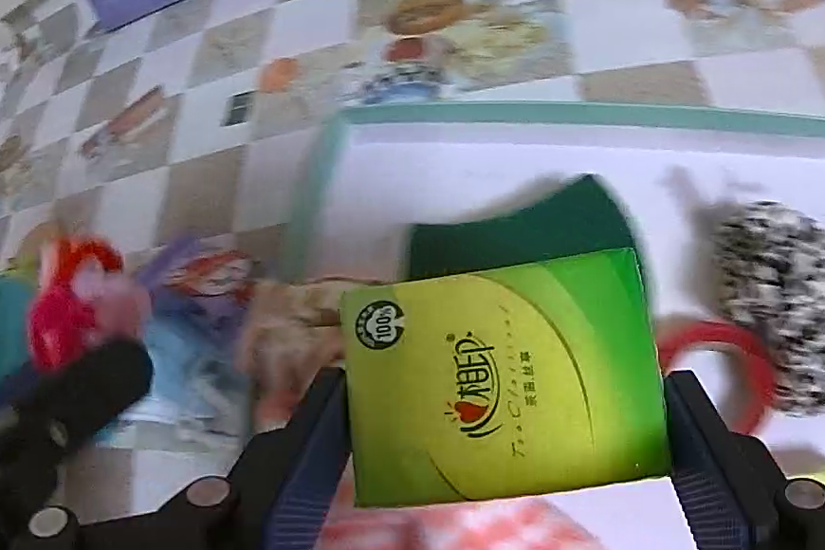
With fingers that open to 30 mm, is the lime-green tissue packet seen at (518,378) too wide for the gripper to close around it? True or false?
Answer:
true
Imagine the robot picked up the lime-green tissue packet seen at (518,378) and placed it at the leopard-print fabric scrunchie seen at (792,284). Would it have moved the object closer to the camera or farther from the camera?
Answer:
farther
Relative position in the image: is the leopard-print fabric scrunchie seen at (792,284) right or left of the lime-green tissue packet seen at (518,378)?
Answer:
right
